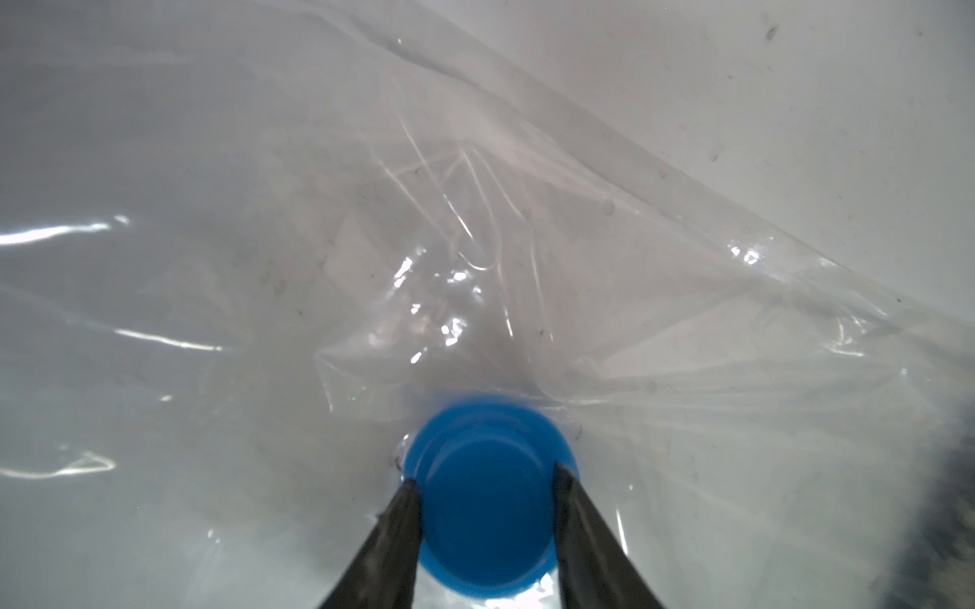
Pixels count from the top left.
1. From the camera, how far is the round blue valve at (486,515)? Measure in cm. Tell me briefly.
The estimated depth of the round blue valve at (486,515) from the camera is 8.7 centimetres.
